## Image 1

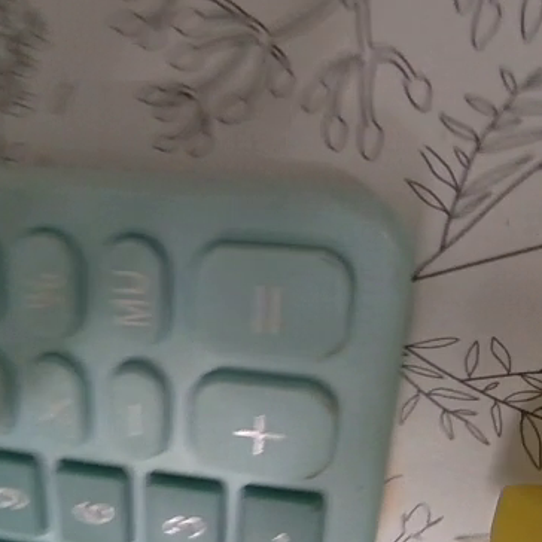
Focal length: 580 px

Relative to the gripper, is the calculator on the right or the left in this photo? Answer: left
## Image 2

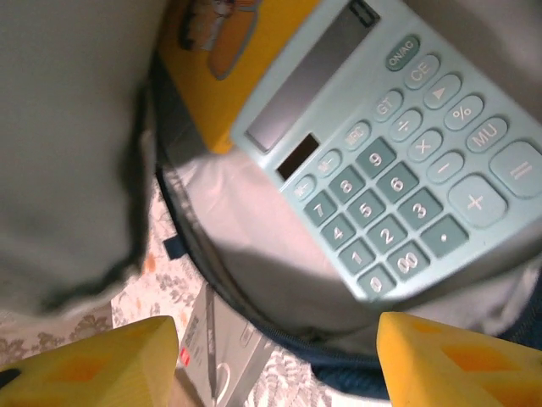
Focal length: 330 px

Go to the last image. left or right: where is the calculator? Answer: right
